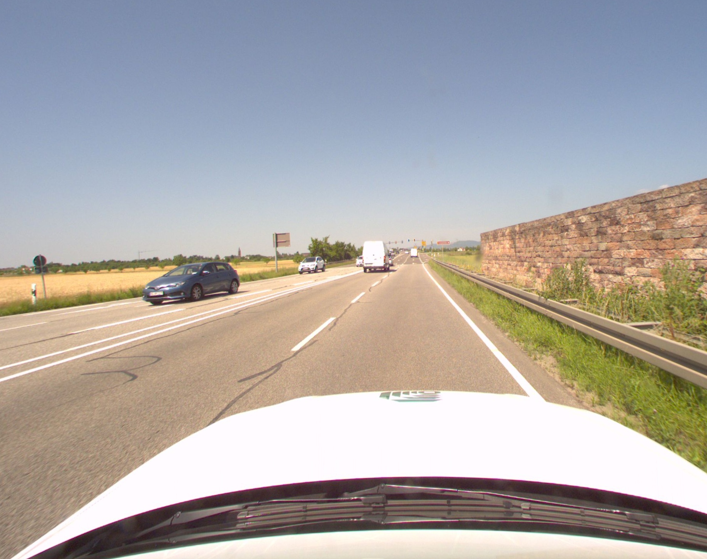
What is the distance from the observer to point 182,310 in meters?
12.2

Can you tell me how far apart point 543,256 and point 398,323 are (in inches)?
193

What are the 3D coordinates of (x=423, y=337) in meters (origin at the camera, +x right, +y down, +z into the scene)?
(1.32, 1.04, 6.85)

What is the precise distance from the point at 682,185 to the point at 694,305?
6.14 feet

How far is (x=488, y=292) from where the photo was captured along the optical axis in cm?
1045

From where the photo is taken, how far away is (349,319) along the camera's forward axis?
9096mm

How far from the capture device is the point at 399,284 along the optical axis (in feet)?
60.6

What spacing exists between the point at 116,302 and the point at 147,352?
1486cm

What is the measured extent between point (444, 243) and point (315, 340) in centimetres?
3766

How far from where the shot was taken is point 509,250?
12.9m

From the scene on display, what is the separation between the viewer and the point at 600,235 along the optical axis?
22.7 ft

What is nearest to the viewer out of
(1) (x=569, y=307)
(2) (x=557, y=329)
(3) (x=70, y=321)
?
(1) (x=569, y=307)

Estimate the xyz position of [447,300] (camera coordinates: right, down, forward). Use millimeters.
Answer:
(3003, 661, 11546)

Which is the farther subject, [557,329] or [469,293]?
[469,293]

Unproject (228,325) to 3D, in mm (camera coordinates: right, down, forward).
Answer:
(-2758, 1006, 9128)

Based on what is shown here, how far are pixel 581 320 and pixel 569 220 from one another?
4359 millimetres

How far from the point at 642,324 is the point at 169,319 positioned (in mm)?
10325

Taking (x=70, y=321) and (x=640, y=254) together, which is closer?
(x=640, y=254)

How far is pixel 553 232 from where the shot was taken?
907 centimetres

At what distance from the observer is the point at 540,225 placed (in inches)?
388

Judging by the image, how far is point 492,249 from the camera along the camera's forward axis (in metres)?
15.0

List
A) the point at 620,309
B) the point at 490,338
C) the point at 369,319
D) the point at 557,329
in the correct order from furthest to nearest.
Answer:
the point at 369,319
the point at 490,338
the point at 557,329
the point at 620,309

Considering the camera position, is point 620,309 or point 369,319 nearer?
point 620,309
